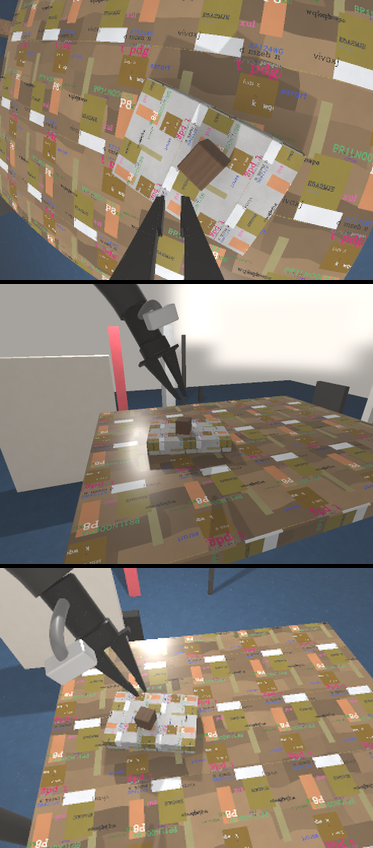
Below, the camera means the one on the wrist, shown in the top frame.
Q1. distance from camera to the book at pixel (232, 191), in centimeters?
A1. about 21.6 cm

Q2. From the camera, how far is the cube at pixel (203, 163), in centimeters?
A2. about 19.2 cm

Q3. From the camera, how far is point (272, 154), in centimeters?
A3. about 19.9 cm

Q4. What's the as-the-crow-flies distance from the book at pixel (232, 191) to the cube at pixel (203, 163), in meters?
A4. about 0.049 m

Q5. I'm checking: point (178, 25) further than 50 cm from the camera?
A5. nope

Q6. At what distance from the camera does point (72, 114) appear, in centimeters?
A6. about 32.4 cm

